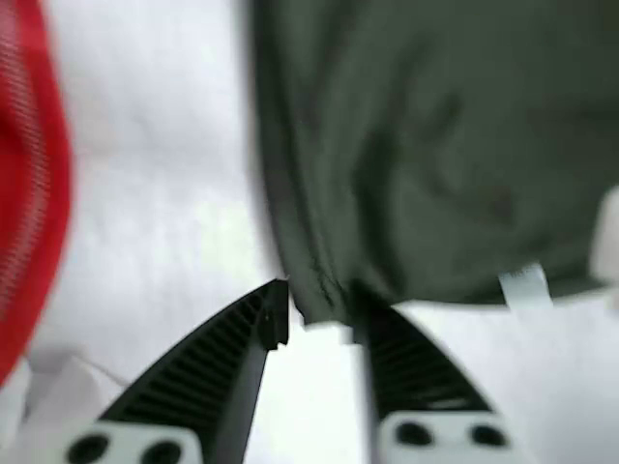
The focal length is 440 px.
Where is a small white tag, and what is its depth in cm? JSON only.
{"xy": [525, 287], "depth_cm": 18.3}
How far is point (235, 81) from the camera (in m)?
0.160
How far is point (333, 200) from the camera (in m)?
0.173
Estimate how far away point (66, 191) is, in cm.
15.7
